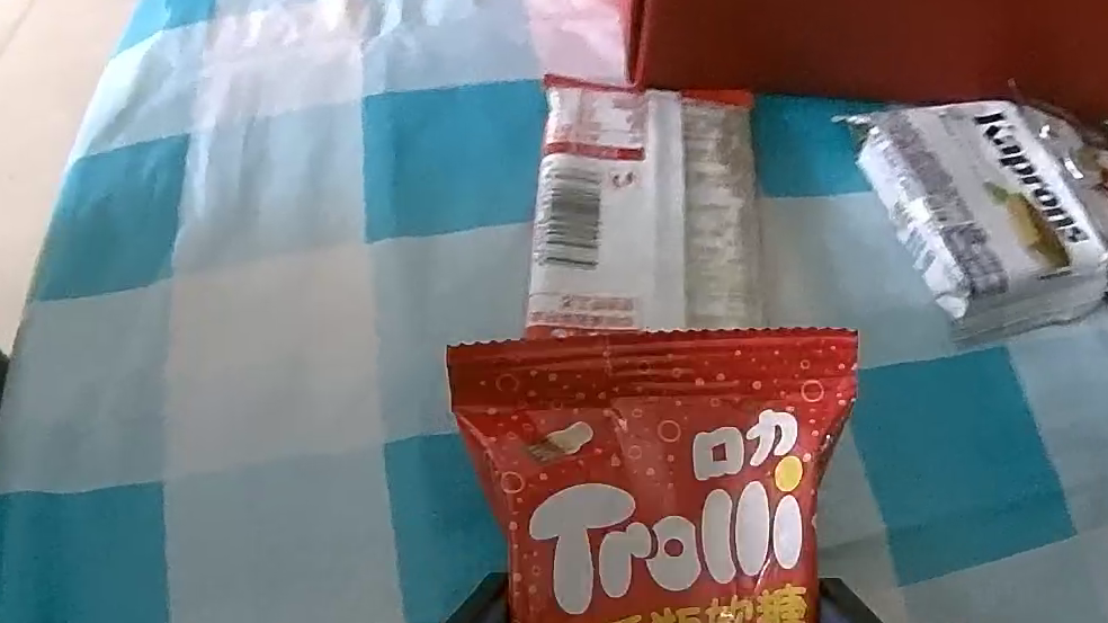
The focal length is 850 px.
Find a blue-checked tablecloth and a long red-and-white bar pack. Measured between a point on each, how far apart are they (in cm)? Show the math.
Blue-checked tablecloth: at (247, 274), depth ≈ 19.9 cm
Long red-and-white bar pack: at (641, 206), depth ≈ 21.6 cm
Offset in the image plane ≈ 10.4 cm
Depth offset = 21.6 - 19.9 = 1.7 cm
Distance = √(offset in the image plane² + depth offset²) = √(10.4² + 1.7²) = 10.5 cm
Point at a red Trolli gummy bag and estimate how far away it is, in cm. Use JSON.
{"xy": [663, 544], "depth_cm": 14.4}
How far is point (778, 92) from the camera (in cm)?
25.1
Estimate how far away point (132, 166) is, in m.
0.209
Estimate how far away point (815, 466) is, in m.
0.148
